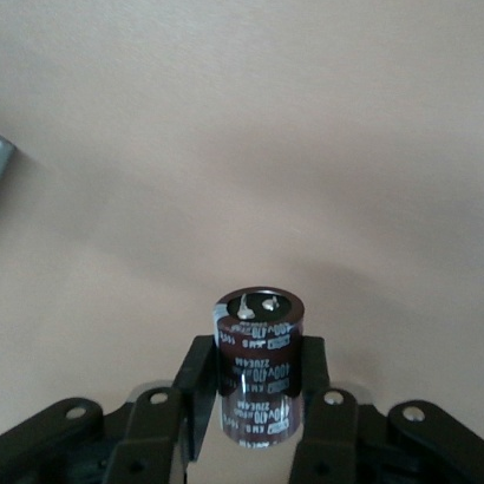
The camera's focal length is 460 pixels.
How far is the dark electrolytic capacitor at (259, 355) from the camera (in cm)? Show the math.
Real size ≈ 5.2 cm
Opposite edges: (259, 287), (259, 447)
Size in pixels = 447 - 287 = 160 px
Depth = focal length × real size / size in pixels = 460 × 5.2 / 160 = 14.9 cm
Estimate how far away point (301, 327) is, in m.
0.151
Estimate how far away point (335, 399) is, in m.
0.117
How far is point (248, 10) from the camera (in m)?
0.214
